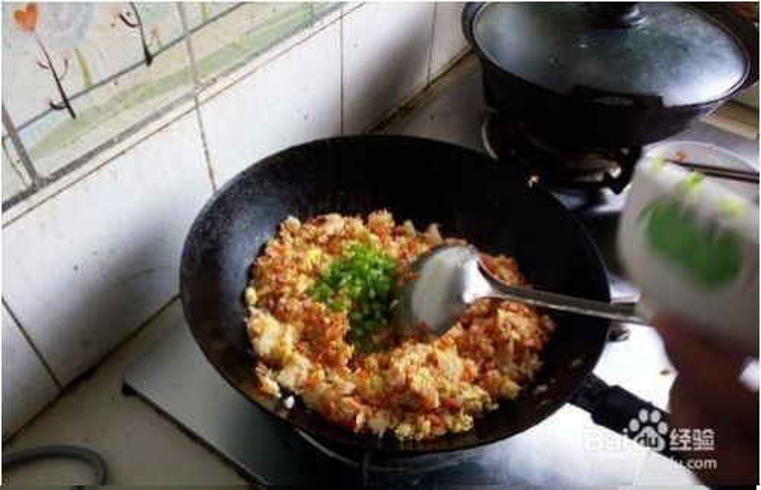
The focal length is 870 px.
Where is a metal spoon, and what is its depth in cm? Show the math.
Pixel: (468, 285)
Edges: (401, 288), (644, 321)
Span in pixels = √((644 - 401)² + (321 - 288)²) = 245 px
Physical span ≈ 18.9 cm
Distance from the camera = focal length × physical span / span in pixels = 870 × 18.9 / 245 = 67.1 cm
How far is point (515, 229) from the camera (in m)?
0.745
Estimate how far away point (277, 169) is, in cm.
71.8
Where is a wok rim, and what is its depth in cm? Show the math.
Pixel: (387, 439)
Edges: (183, 253), (588, 375)
Span in pixels = √((588 - 183)² + (375 - 253)²) = 423 px
Physical span ≈ 28.2 cm
Distance from the camera = focal length × physical span / span in pixels = 870 × 28.2 / 423 = 58.0 cm
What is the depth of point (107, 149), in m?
0.608
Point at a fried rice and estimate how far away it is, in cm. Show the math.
Pixel: (401, 367)
Edges: (245, 294), (528, 382)
Span in pixels = √((528 - 245)² + (382 - 294)²) = 296 px
Physical span ≈ 22.3 cm
Distance from the camera = focal length × physical span / span in pixels = 870 × 22.3 / 296 = 65.5 cm
